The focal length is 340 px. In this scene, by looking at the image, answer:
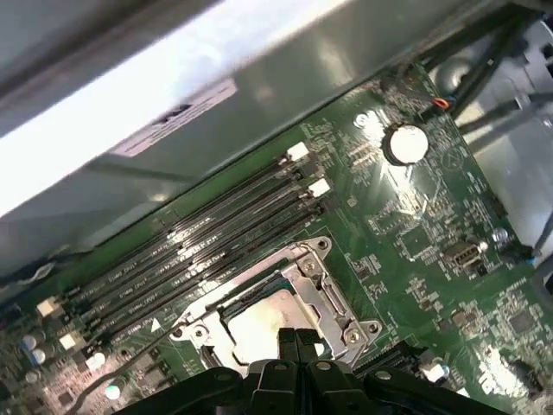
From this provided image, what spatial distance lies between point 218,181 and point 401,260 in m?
0.111

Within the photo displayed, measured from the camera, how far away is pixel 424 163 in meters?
0.189

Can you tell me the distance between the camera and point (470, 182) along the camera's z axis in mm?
191

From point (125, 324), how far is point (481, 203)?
21.1cm

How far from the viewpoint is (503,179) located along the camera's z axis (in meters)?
0.205

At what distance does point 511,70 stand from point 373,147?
10.2 centimetres

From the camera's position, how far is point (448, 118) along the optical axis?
0.187 meters

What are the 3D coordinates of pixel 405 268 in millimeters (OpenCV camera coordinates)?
(74, 32, 193)

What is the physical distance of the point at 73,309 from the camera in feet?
0.587

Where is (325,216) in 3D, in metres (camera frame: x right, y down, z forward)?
(0.028, 0.002, 0.190)

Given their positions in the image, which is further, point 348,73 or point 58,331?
point 58,331

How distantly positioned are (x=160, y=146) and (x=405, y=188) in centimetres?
14.3

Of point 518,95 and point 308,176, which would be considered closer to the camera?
point 308,176

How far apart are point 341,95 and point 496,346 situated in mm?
170

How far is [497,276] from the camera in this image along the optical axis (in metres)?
0.195

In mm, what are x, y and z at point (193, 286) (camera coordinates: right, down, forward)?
(-45, 41, 189)

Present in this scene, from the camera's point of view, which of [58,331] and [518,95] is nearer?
[58,331]

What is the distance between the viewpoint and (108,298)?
0.616 feet

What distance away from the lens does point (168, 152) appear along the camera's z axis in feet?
0.329

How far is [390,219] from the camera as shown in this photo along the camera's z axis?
0.191 meters

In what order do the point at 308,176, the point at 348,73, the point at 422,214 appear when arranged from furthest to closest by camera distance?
the point at 422,214 → the point at 308,176 → the point at 348,73

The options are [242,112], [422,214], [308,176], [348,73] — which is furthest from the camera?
[422,214]

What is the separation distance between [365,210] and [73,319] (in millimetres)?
166
